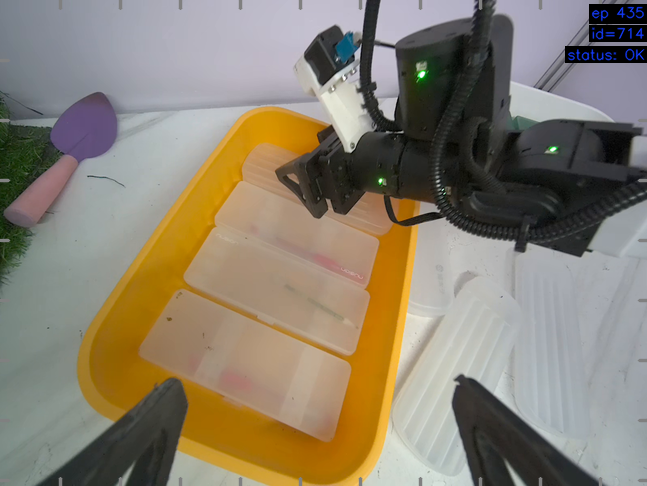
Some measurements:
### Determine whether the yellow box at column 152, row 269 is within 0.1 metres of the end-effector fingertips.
No.

